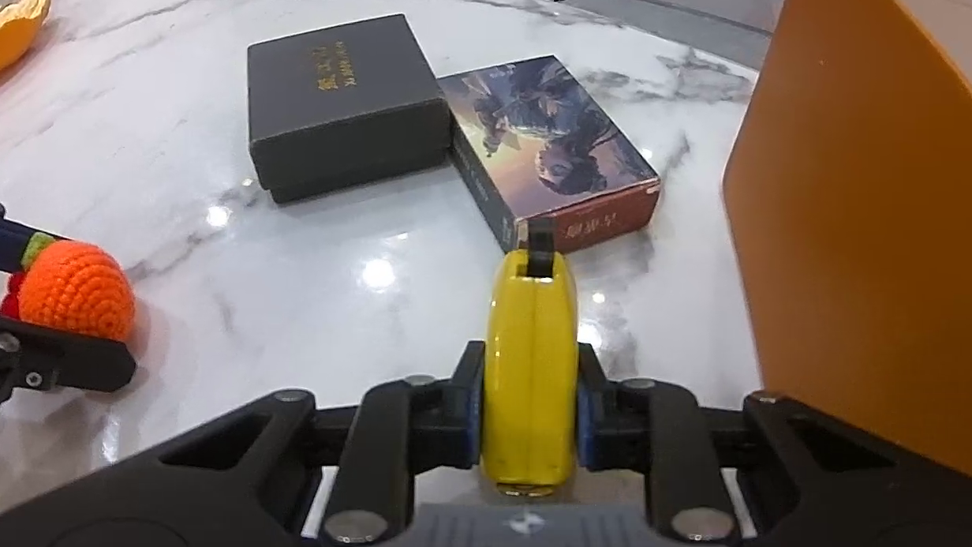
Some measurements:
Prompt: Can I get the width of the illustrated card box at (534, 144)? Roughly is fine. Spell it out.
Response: sixty-one millimetres

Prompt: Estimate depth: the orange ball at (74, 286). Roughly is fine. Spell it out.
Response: one hundred thirty-six millimetres

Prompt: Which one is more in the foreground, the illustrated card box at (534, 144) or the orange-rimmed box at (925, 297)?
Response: the orange-rimmed box

